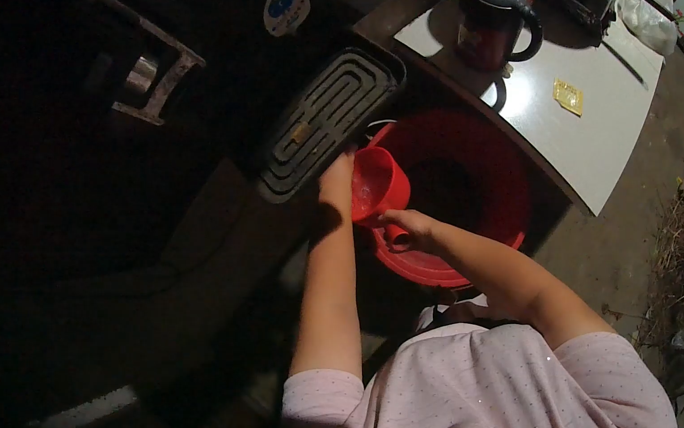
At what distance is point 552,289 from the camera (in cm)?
22.9

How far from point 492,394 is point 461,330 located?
0.487 feet

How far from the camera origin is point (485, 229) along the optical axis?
1.43 meters

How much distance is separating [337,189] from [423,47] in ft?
1.61

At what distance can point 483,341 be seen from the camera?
0.23 meters

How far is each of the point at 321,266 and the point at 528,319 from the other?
0.26 meters

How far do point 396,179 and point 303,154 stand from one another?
13.53 inches

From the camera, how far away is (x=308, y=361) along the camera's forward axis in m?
0.26

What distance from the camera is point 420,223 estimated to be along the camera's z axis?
0.42m

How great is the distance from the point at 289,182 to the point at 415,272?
0.59 metres

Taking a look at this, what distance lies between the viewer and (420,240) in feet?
1.40

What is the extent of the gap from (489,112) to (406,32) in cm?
32.0

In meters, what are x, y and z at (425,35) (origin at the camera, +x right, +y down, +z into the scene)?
(0.209, -0.485, 0.601)

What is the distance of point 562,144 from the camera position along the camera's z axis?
49.7 centimetres

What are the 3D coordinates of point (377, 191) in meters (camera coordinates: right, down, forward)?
(0.084, -0.053, 0.640)

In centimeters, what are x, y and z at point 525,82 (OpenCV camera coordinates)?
(87.0, -65.0, 99.8)

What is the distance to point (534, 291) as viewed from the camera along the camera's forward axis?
9.64 inches

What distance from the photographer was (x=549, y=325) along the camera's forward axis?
0.680 ft
